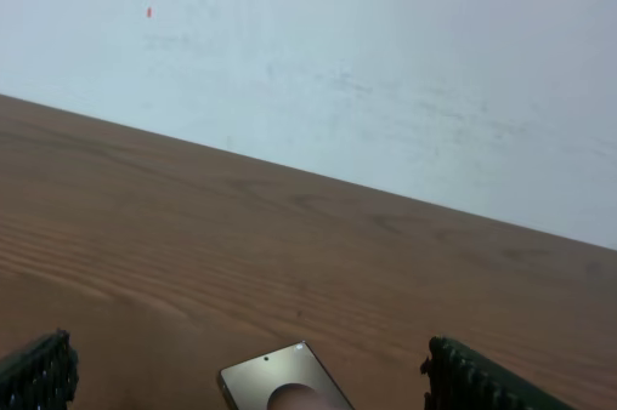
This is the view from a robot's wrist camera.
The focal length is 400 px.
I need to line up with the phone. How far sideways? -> Right: 1.9 cm
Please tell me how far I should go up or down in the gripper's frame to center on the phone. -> Down: 15.5 cm
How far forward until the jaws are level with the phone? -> 11.3 cm
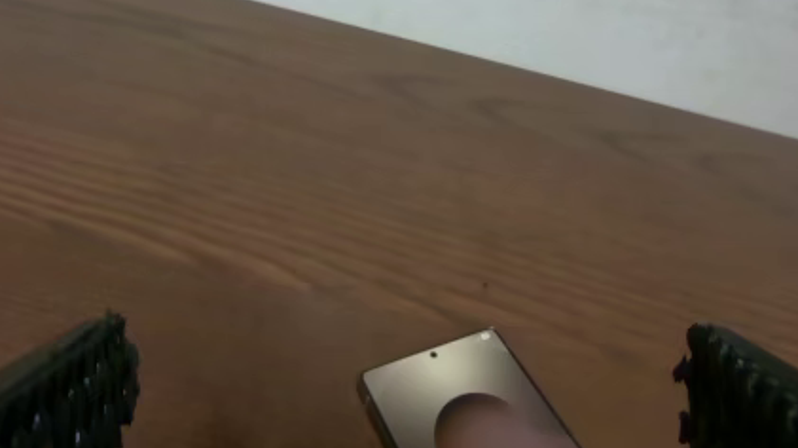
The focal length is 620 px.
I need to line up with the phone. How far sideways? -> Right: 2.1 cm
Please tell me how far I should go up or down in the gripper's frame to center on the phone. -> Down: 15.4 cm
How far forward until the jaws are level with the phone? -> 11.2 cm
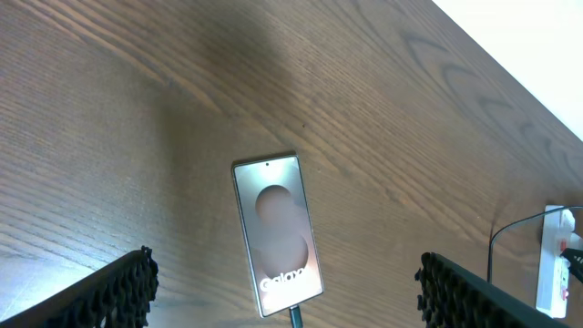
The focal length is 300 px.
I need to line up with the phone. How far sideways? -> Left: 1.7 cm
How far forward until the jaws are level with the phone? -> 18.5 cm
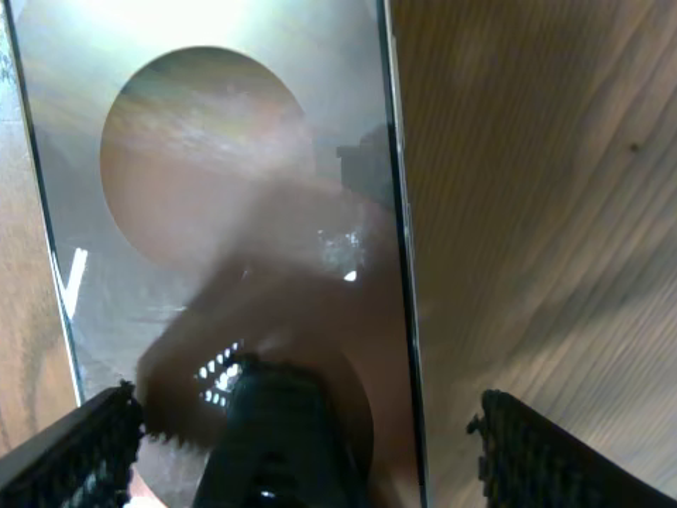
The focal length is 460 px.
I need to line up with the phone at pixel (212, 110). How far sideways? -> Left: 3.9 cm
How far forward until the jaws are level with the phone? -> 10.4 cm
